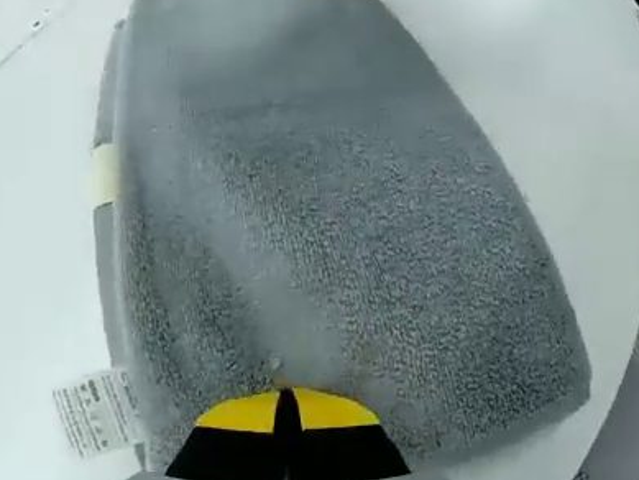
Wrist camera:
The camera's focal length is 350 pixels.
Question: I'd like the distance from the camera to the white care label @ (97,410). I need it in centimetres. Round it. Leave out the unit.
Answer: 12

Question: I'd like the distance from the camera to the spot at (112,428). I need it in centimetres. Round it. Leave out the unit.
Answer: 11

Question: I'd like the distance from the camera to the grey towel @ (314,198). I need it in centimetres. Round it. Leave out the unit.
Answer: 14

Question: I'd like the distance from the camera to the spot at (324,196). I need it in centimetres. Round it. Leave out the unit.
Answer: 14

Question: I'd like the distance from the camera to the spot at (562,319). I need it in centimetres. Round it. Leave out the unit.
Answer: 11

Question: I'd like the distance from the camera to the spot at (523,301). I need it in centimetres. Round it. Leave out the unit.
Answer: 12

